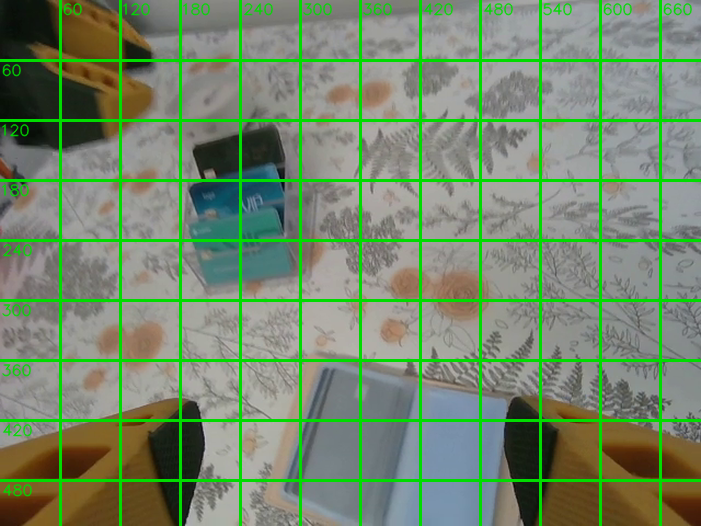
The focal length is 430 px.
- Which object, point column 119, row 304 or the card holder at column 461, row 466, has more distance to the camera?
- point column 119, row 304
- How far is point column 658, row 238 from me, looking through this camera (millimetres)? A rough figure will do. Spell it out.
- two hundred ninety-three millimetres
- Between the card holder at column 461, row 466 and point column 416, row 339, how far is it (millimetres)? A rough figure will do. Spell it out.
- eighty-nine millimetres
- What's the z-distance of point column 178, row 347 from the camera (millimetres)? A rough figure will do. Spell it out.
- three hundred eighty-six millimetres
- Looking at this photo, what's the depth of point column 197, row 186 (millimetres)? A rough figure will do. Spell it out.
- three hundred eighty-seven millimetres
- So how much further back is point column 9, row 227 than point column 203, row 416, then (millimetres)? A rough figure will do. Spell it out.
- two hundred thirty-one millimetres
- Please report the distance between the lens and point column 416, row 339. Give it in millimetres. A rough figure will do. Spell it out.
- three hundred sixteen millimetres
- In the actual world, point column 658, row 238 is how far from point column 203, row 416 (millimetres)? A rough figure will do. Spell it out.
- three hundred sixty-two millimetres
